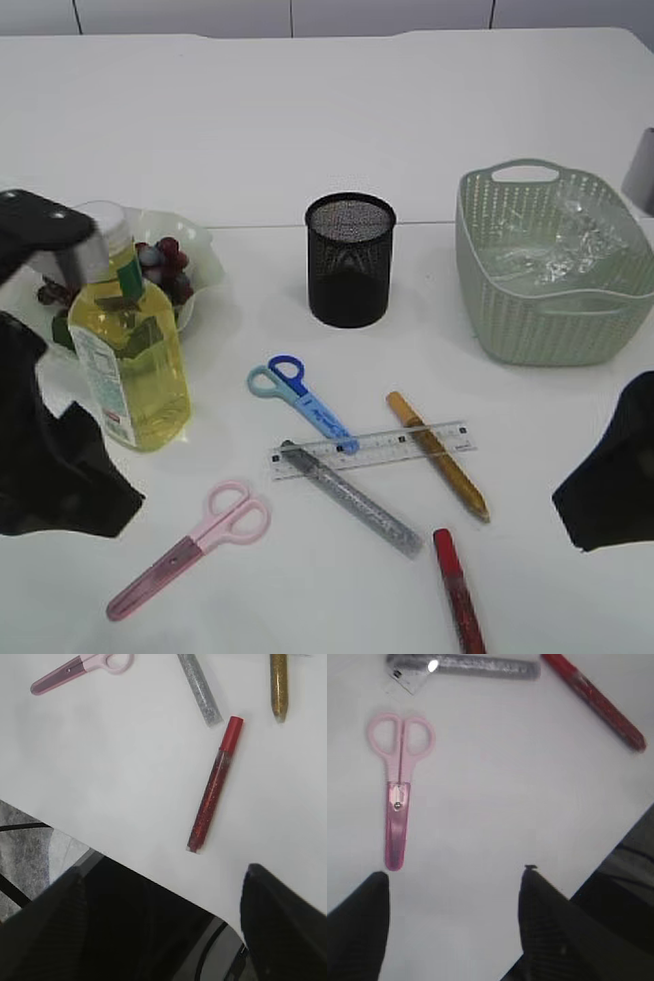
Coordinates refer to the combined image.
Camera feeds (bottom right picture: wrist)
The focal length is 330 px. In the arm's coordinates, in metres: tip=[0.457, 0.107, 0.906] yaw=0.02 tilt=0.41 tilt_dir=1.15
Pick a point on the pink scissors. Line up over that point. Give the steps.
Pink scissors: at (398, 784)
Going straight down, the gripper lands at: (418, 847)
Gap right in the picture ~ -0.015 m
Gap up in the picture ~ 0.049 m
Picture right, in the arm's axes = (cos(yaw), sin(yaw)) = (cos(0.02), sin(0.02)) = (1.000, 0.020)
Picture up, in the arm's axes = (-sin(yaw), cos(yaw)) = (-0.020, 1.000)
Move = gap right * picture right + gap up * picture up = -0.015 * (1.000, 0.020) + 0.049 * (-0.020, 1.000) = (-0.016, 0.049) m
Goal = tip + move = (0.457, 0.107) + (-0.016, 0.049) = (0.441, 0.156) m
Length of the move = sqrt((-0.016)**2 + 0.049**2) = 0.052 m
Already lined up (within 0.02 m)? 0.052 >= 0.02, so no
